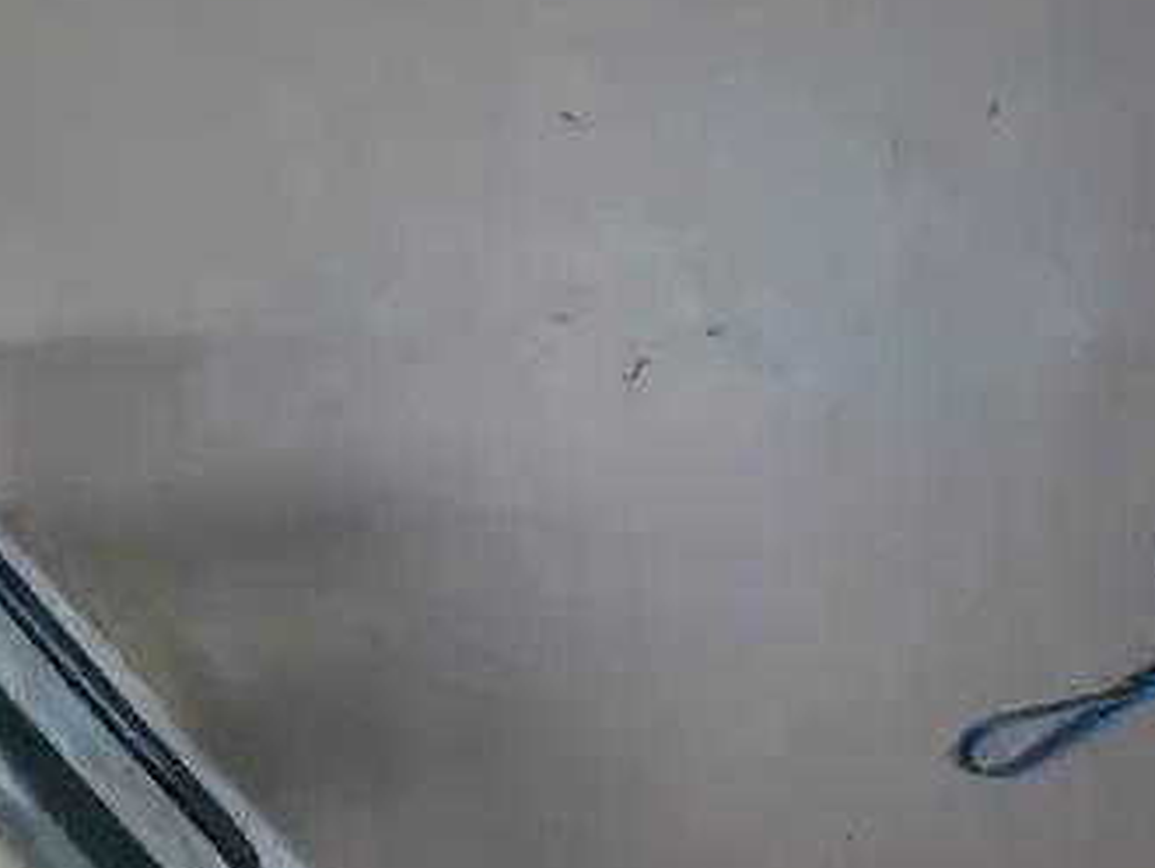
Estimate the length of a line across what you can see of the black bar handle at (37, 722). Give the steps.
Actual span ≈ 3.7 cm
Endpoints: (3, 753), (98, 670)
Span in pixels = sqrt((98 - 3)^2 + (753 - 670)^2) = 126 px
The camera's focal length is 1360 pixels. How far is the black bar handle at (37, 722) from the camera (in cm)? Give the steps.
Depth = focal length * actual span / span in pixels = 1360 * 3.7 / 126 = 39.9 cm
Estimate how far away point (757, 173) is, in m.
0.54
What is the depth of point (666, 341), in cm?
54.7
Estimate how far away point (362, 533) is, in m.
0.56
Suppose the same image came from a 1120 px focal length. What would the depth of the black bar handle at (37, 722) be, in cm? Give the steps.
Depth = focal length * actual span / span in pixels = 1120 * 3.7 / 126 = 32.9 cm
